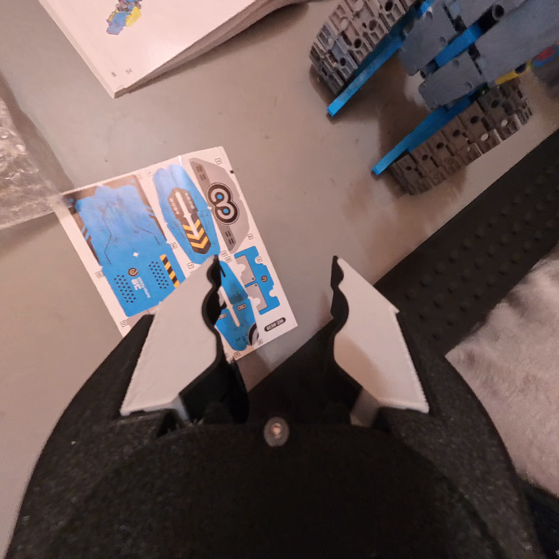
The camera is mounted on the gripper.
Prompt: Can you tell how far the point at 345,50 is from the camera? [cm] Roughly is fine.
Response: 18 cm

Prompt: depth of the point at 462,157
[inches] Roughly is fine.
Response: 8 in

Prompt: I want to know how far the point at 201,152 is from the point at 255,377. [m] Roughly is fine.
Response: 0.20 m

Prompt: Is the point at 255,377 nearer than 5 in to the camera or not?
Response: no

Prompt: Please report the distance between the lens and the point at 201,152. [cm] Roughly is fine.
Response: 19 cm

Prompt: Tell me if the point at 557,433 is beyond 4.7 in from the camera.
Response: yes

